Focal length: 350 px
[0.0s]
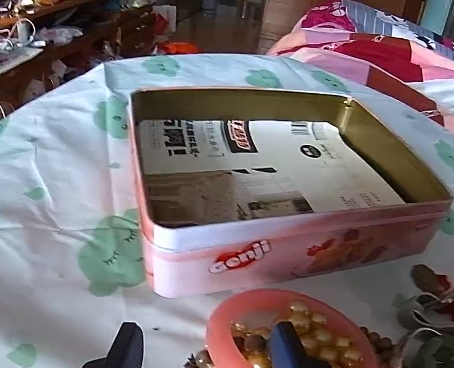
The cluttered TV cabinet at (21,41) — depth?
The depth is 101.0 cm.

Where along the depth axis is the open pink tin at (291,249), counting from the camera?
16.5 cm from the camera.

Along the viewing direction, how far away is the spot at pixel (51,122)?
26.4 cm from the camera.

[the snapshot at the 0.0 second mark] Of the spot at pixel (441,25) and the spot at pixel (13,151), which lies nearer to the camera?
The nearer one is the spot at pixel (13,151).

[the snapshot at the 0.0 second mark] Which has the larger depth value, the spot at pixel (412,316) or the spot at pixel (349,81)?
My answer is the spot at pixel (349,81).

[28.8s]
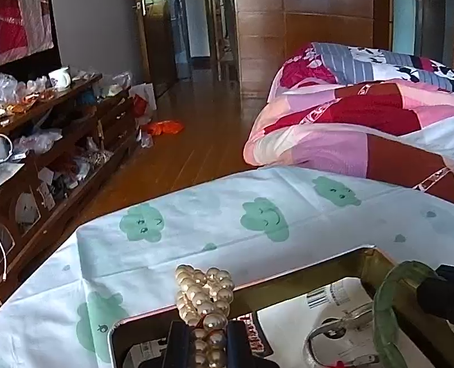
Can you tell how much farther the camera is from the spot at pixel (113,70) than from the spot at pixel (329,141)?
The spot at pixel (113,70) sits 185.2 cm further back.

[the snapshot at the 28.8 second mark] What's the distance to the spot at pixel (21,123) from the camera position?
The spot at pixel (21,123) sits about 108.8 cm away.

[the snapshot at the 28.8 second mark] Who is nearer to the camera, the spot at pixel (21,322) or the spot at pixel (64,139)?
That's the spot at pixel (21,322).

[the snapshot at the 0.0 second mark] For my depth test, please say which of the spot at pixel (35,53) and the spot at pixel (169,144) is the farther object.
The spot at pixel (35,53) is more distant.

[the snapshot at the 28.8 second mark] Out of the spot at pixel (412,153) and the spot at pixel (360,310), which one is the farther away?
The spot at pixel (412,153), it's more distant.

